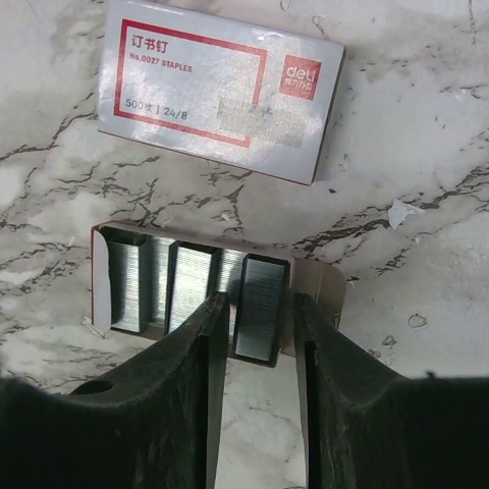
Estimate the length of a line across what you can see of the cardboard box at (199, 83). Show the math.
Actual size ≈ 6.8 cm
Opposite edges: (102, 59), (328, 115)
Size in the image = √((328 − 102)² + (115 − 59)²) = 233 px
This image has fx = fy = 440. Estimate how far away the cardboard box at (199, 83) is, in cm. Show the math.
Depth = focal length × actual size ÷ size in the image = 440 × 6.8 ÷ 233 = 12.8 cm
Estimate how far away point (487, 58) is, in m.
0.119
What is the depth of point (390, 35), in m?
0.122
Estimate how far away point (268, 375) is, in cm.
16.5
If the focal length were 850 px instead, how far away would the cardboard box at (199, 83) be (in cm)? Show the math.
Depth = focal length × actual size ÷ size in the image = 850 × 6.8 ÷ 233 = 24.8 cm
